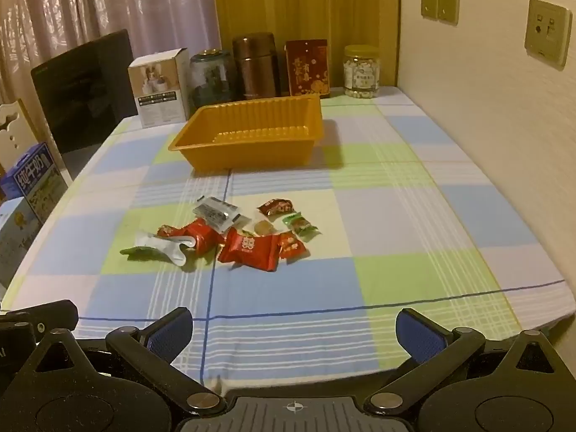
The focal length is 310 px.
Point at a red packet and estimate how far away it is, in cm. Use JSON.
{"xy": [258, 252], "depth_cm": 37.0}
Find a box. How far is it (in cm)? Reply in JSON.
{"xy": [159, 77], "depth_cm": 65.2}
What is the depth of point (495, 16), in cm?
34.5
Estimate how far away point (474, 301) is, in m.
0.31
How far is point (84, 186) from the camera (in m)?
0.56
